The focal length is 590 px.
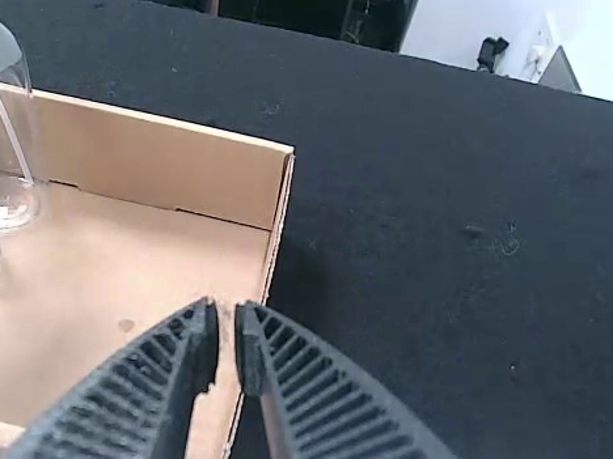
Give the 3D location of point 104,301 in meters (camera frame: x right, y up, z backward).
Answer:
(-0.085, -0.030, -0.245)

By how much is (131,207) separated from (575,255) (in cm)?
22.7

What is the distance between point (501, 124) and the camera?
390mm

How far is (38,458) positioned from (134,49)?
1.114ft

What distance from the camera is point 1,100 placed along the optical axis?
0.214 meters

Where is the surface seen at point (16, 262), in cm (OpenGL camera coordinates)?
(-12.6, -1.4, -25.1)

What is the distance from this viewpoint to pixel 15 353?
22.4 cm

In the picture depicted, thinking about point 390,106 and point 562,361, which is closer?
point 562,361

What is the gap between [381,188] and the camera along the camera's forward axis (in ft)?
1.074

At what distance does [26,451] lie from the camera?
0.085 m

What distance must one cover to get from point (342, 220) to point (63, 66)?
199mm

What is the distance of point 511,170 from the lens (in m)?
0.359

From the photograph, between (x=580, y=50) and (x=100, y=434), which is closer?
(x=100, y=434)

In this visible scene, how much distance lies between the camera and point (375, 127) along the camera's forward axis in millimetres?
365

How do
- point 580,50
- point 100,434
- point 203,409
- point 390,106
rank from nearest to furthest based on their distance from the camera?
point 100,434 < point 203,409 < point 390,106 < point 580,50

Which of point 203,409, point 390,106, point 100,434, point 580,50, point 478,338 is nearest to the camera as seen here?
point 100,434

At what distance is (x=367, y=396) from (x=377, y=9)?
1.865m

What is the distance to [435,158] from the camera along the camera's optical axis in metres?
0.354

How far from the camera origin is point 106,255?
0.262 m

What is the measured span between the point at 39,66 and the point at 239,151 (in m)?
0.177

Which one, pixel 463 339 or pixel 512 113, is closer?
pixel 463 339

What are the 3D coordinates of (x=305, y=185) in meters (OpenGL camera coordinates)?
(0.000, 0.024, -0.318)
